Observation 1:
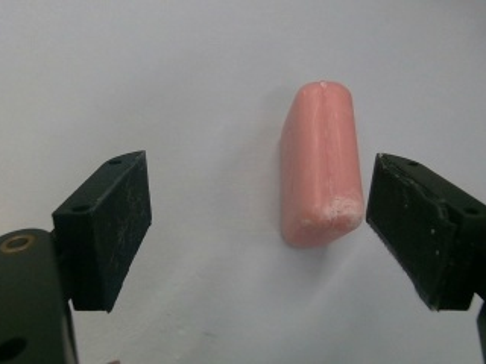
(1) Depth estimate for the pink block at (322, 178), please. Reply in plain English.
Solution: Roughly 14.7 cm from the viewpoint.
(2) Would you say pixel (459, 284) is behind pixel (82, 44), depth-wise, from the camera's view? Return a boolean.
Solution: False
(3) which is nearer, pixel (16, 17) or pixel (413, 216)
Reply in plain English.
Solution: Pixel (413, 216), I think.
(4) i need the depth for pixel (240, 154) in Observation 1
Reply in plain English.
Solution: It's about 20.7 cm away.
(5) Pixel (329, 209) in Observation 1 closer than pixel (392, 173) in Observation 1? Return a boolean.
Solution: False
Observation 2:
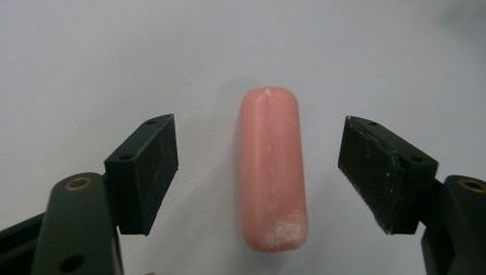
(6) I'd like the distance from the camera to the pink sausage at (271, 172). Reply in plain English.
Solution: The pink sausage at (271, 172) sits about 11.0 cm away.
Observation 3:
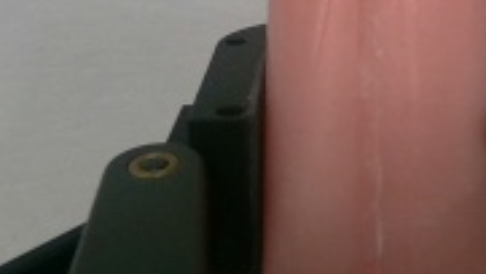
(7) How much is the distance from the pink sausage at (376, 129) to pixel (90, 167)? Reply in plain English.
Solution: My estimate is 9.1 cm.
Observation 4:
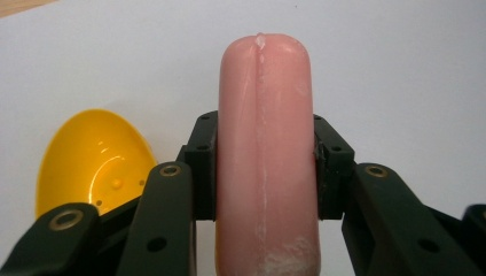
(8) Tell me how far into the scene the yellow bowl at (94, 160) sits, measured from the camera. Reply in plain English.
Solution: Approximately 17.6 cm.
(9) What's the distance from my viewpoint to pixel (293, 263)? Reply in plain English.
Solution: Roughly 7.1 cm.
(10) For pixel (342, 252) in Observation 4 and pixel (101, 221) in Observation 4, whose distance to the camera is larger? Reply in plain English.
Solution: Pixel (342, 252) in Observation 4 is the more distant one.
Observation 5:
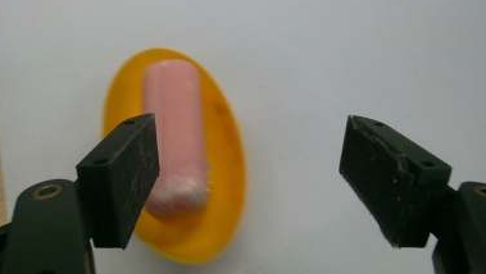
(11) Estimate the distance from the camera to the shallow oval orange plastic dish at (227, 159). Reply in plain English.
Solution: I'd say 16.5 cm.
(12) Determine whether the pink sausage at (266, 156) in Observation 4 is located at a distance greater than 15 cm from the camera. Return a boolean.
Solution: False
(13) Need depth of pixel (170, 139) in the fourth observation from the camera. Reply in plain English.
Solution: It's 22.1 cm away.
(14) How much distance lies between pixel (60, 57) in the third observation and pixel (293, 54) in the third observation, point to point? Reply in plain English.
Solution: Somewhere around 8.9 cm.
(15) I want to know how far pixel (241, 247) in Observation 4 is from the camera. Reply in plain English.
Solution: Maybe 7.4 cm.
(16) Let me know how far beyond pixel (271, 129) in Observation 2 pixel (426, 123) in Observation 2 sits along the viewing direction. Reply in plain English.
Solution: 6.7 cm farther.
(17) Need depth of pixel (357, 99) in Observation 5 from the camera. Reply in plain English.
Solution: Pixel (357, 99) in Observation 5 sits about 24.7 cm away.
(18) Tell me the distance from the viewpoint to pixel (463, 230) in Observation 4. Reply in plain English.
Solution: That's 6.2 cm.
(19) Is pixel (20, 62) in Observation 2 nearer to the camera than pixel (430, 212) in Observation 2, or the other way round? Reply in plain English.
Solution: Closer: pixel (430, 212) in Observation 2
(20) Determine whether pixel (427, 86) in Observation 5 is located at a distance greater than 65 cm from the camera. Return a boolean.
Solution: False
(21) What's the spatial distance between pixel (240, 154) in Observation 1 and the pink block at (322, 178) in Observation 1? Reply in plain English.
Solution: ~7.3 cm
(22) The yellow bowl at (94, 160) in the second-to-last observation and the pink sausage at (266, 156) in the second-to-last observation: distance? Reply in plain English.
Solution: 15.0 cm or so.
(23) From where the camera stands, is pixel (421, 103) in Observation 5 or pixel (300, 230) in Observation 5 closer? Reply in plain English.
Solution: It's pixel (300, 230) in Observation 5.
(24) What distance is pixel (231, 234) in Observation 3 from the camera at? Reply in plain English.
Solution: I'd say 8.6 cm.
